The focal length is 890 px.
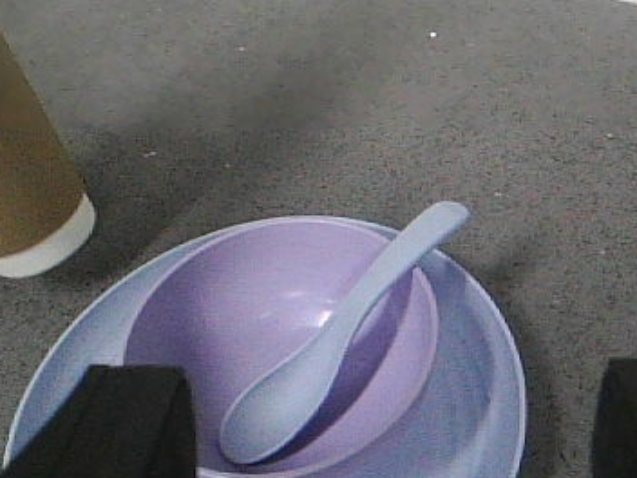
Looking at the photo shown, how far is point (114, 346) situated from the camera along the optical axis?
452 mm

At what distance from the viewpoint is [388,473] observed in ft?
1.27

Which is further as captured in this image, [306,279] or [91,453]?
[306,279]

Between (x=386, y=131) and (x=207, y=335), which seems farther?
(x=386, y=131)

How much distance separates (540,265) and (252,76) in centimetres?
26.2

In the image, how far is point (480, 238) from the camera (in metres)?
0.49

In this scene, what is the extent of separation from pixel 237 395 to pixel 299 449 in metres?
0.04

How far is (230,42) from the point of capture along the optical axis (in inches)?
26.10

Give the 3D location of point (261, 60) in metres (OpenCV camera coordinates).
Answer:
(-0.041, -0.128, 0.640)

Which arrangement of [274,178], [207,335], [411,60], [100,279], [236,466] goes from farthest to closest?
[411,60] → [274,178] → [100,279] → [207,335] → [236,466]

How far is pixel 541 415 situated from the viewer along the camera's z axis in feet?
1.33

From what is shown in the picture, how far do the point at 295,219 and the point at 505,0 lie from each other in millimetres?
304

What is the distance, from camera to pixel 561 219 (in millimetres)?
485

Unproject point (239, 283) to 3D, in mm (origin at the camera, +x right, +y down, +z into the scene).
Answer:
(-38, 22, 445)

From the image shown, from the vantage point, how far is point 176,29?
2.252ft

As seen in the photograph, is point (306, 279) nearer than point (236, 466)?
No

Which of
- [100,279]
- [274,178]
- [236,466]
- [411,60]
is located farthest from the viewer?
[411,60]

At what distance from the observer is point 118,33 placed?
695 millimetres

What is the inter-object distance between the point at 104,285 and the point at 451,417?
215 mm

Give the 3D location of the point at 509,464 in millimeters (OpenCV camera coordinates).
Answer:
(77, 91, 365)

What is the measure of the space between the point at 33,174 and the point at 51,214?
0.03 meters

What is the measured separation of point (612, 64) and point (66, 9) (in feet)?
1.41

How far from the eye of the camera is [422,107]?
0.57 meters
